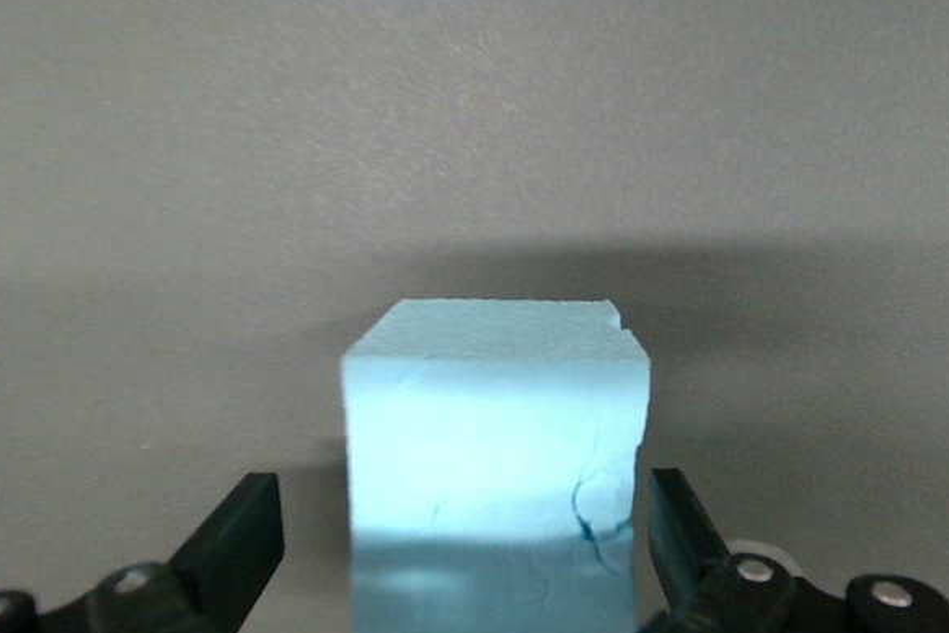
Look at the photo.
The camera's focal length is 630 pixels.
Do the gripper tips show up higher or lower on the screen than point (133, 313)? Lower.
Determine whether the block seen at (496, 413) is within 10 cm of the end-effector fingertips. Yes.
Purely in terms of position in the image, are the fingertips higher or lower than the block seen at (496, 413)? Lower.
